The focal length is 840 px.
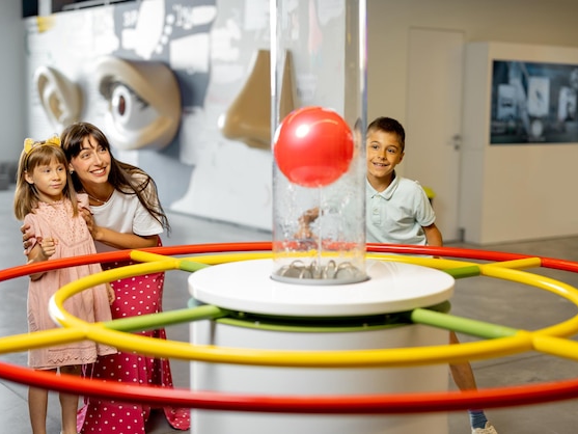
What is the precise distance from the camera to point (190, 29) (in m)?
8.93

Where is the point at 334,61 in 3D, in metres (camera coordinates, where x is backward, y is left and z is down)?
(-2.09, -0.11, -0.39)

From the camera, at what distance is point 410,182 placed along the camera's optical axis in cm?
331

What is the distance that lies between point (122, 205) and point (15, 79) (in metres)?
10.5

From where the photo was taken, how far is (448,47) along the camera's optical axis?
7.75 m

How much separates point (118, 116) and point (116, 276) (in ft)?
24.4

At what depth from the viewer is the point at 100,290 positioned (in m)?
2.95

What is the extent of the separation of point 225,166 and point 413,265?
6.51 m

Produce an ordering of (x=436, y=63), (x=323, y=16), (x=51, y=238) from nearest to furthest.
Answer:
(x=323, y=16), (x=51, y=238), (x=436, y=63)

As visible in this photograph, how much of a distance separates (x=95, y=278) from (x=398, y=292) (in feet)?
2.47

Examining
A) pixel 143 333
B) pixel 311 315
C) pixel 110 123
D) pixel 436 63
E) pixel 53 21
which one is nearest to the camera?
pixel 311 315

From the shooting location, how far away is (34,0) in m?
12.7

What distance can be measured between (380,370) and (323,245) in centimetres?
46

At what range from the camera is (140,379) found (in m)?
3.22

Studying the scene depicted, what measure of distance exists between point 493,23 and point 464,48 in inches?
18.0

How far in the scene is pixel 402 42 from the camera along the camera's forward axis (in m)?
7.44

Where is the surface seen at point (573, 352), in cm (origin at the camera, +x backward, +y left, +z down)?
(-147, -50, 24)

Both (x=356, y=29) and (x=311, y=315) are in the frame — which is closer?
(x=311, y=315)

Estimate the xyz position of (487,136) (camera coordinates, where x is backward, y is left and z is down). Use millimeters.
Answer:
(-7744, -1823, -740)

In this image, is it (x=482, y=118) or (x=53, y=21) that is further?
(x=53, y=21)

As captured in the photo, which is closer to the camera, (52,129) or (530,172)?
(530,172)

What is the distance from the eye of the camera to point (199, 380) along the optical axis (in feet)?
6.20

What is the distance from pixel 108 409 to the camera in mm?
3136
